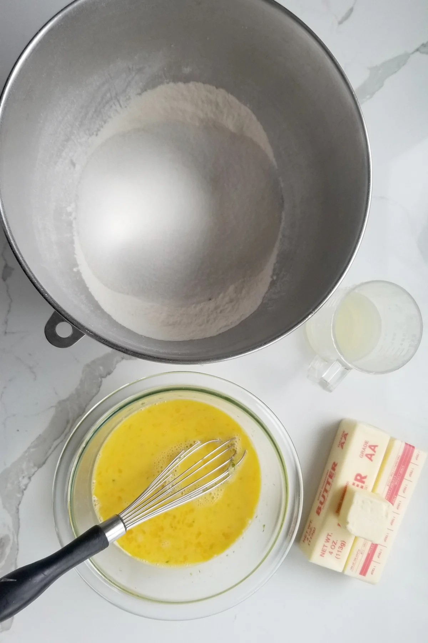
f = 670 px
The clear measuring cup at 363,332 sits 53 centimetres from the camera.
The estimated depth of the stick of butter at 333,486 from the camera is 51 centimetres.
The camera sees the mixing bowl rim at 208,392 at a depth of 51 centimetres.
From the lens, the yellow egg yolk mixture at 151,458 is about 50 centimetres away.
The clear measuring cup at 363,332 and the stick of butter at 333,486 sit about 12 centimetres from each other.
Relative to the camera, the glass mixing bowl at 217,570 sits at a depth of 51 centimetres.
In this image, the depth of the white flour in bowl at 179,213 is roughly 50 centimetres.
